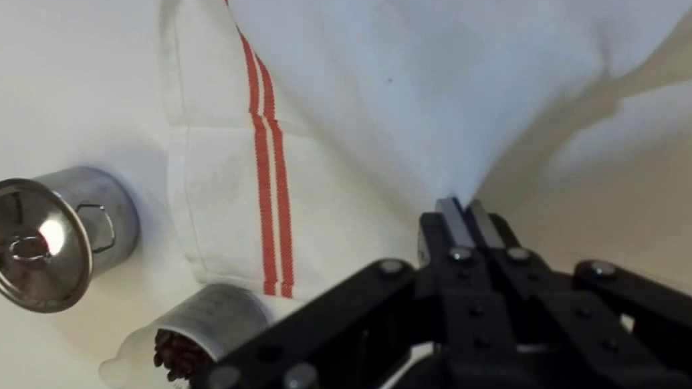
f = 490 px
Operator: Judging by depth only, is the point at (369, 291) nearer to the viewer than the point at (182, 53)?
Robot: Yes
Operator: What's the range from the camera to the point at (134, 65)? Give it in inches. No need to be exact. Say it as you would aloud.
Robot: Fifteen inches
Operator: Can you measure the point at (369, 291) to the point at (260, 196)? Give it in inches. No need to be exact. Say it as you would aloud.
Robot: Eleven inches
Operator: Tell me the distance from the viewpoint to the point at (260, 196). Give it in inches. No need to be exact. Say it as you would aloud.
Robot: Fifteen inches
Operator: What's the distance between the point at (298, 264) and the point at (157, 71)? Give it in inches. No need to be exact. Say it as you would aloud.
Robot: Seven inches
